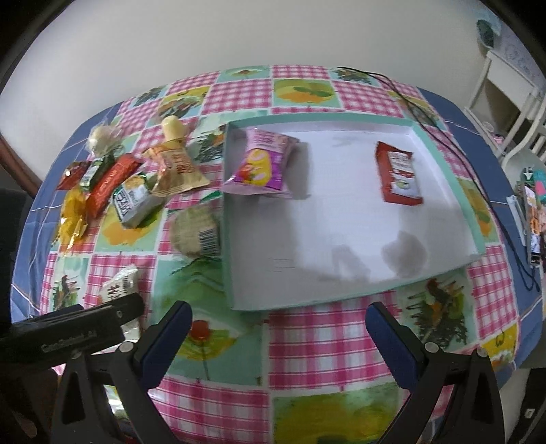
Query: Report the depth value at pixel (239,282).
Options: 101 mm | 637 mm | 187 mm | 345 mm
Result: 187 mm
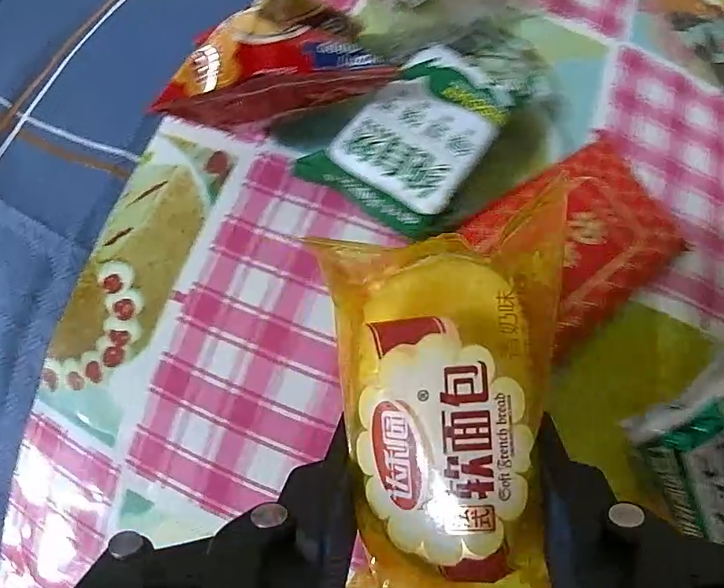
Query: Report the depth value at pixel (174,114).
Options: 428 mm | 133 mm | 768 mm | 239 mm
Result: 133 mm
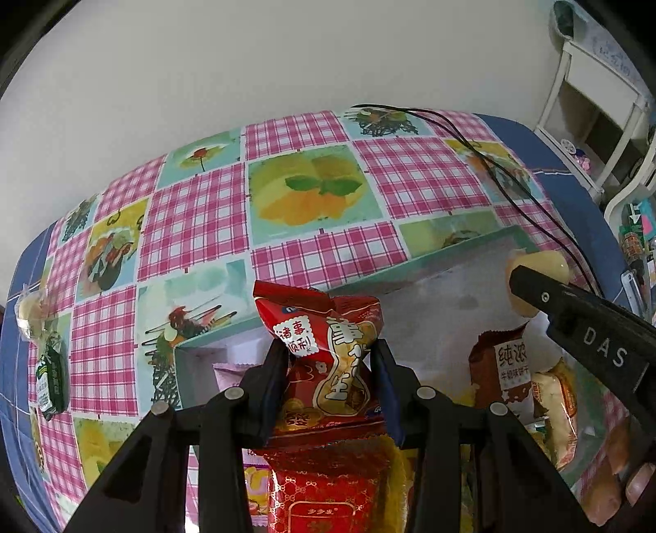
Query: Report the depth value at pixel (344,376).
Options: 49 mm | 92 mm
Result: 92 mm
